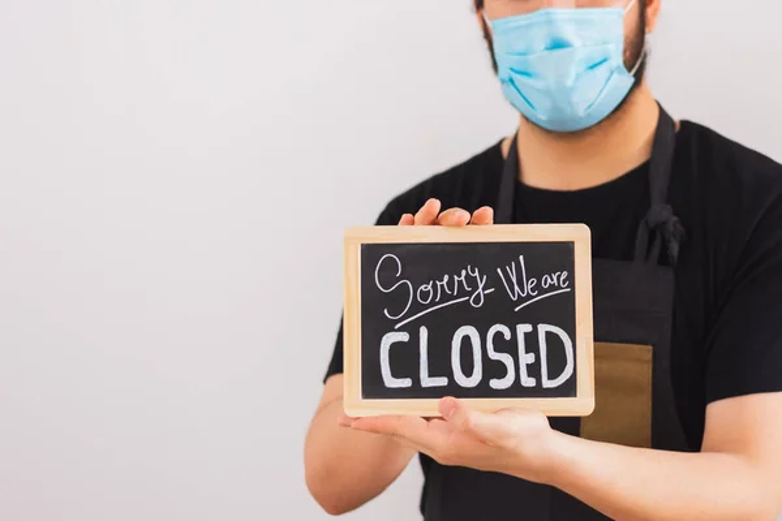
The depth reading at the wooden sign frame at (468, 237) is 1.26 m.
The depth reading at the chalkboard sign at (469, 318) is 1.27 m.
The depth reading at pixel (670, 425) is 1.42 m.
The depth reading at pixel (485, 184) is 1.55 m.
